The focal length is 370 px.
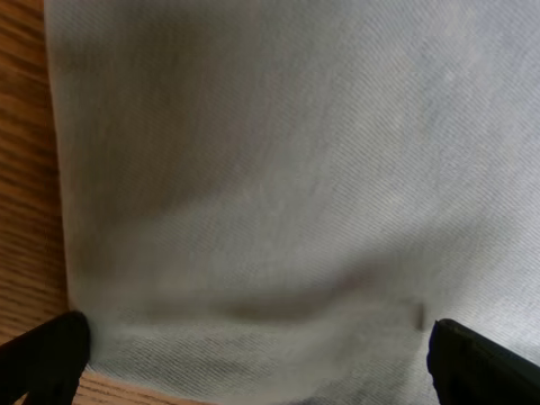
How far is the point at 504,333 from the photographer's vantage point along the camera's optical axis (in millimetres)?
107

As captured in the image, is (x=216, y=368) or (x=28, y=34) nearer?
(x=28, y=34)

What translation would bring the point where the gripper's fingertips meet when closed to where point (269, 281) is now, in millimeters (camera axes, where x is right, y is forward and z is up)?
(3, 1, 13)

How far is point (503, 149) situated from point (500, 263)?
3.2cm

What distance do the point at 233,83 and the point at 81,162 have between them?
0.129 feet

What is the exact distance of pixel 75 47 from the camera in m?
0.08

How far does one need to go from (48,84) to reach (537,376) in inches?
4.43

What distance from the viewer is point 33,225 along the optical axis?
0.286 ft

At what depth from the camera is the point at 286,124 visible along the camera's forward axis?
0.09 metres

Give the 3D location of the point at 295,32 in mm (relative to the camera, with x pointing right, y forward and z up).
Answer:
(5, 79, 37)

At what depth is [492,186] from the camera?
3.68 inches

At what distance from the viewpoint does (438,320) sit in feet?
0.34

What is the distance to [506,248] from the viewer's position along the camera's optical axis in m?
0.10

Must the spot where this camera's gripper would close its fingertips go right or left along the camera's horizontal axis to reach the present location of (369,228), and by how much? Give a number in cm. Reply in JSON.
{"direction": "right", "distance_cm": 2.9}

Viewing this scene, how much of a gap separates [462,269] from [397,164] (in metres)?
0.04

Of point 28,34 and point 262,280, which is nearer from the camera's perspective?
point 28,34

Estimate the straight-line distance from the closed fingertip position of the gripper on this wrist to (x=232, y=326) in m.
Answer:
0.008

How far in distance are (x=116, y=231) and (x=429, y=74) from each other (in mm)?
83

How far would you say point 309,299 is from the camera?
99 mm

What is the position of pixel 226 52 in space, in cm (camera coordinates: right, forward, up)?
(-0.9, 7.9, 3.3)

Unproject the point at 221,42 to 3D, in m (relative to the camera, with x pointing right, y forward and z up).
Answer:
(-0.011, 0.078, 0.034)

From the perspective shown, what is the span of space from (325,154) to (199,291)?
1.88 inches

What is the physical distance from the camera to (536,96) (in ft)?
0.29
